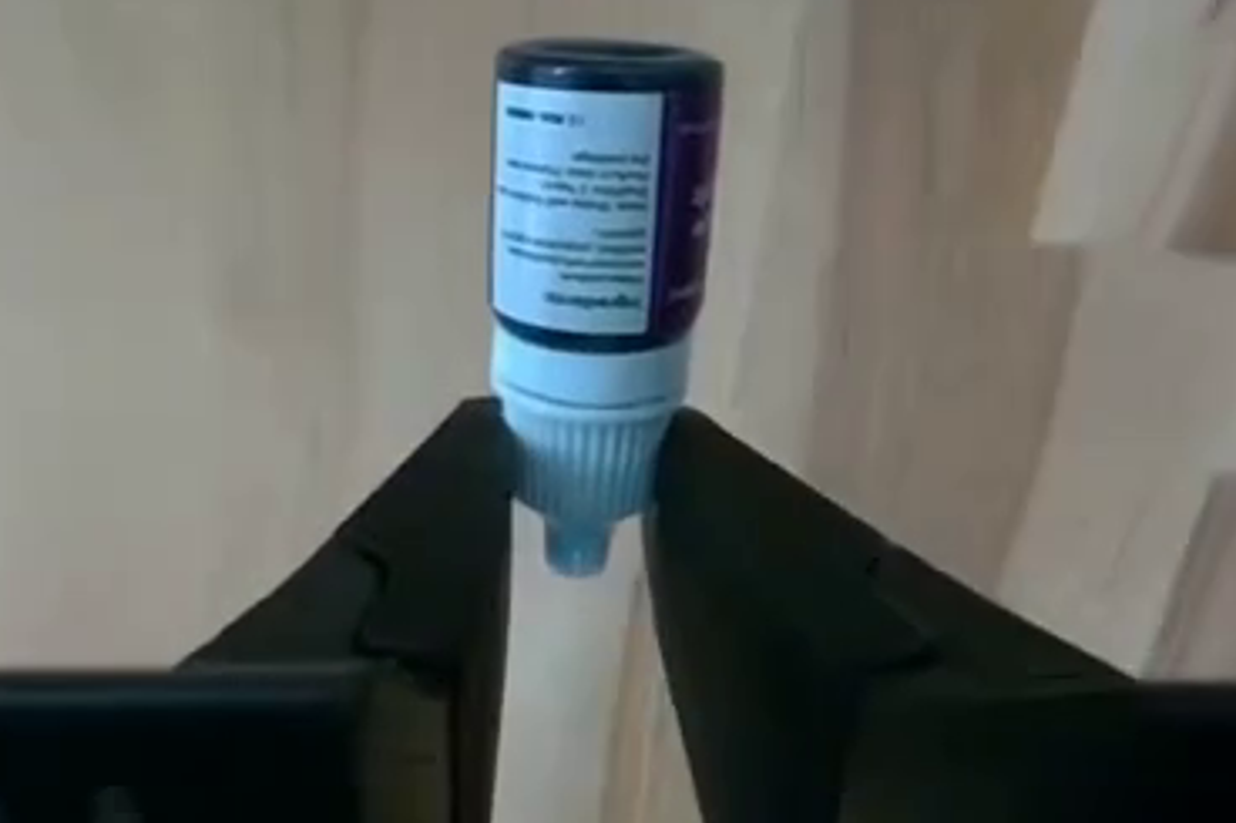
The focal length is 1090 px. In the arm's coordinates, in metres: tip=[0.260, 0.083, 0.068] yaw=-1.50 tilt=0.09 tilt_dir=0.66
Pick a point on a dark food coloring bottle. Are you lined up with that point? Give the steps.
Dark food coloring bottle: at (599, 233)
Where the gripper would land: (598, 461)
Error right in the picture ≈ -0.001 m
Error up in the picture ≈ 0.028 m
Picture right, in the arm's axes = (cos(yaw), sin(yaw)) = (cos(-1.50), sin(-1.50)) = (0.071, -0.997)
Picture up, in the arm's axes = (-sin(yaw), cos(yaw)) = (0.997, 0.071)
Move = error right * picture right + error up * picture up = -0.001 * (0.071, -0.997) + 0.028 * (0.997, 0.071) = (0.028, 0.003) m
Goal = tip + move = (0.260, 0.083) + (0.028, 0.003) = (0.288, 0.086) m
Length of the move = sqrt(0.028^2 + 0.003^2) = 0.028 m
Lined up (within 0.02 m)? 0.028 >= 0.02, so no
